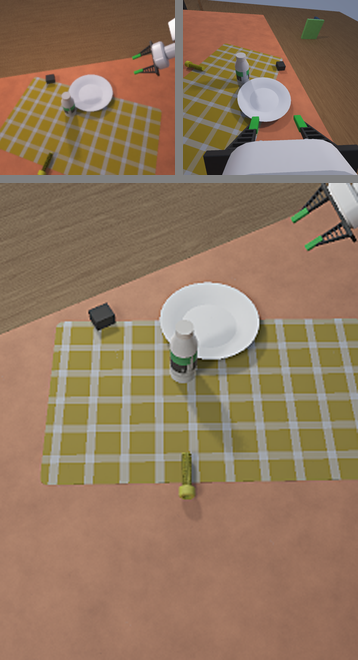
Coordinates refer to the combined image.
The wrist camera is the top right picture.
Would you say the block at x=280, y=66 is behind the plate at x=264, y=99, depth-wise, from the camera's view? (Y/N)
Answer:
Y.
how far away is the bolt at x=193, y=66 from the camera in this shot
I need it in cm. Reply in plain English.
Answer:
The camera sees the bolt at x=193, y=66 at a depth of 42.2 centimetres.
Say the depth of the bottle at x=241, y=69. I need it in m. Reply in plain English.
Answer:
In camera coordinates, the bottle at x=241, y=69 has a depth of 0.343 metres.
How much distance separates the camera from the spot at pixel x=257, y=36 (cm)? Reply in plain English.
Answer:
The spot at pixel x=257, y=36 lies at roughly 69.2 centimetres from the camera.
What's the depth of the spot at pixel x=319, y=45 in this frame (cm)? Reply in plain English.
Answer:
From where the picture was taken, the spot at pixel x=319, y=45 is about 239.5 centimetres away.
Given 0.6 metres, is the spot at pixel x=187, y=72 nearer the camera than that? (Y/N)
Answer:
Y.
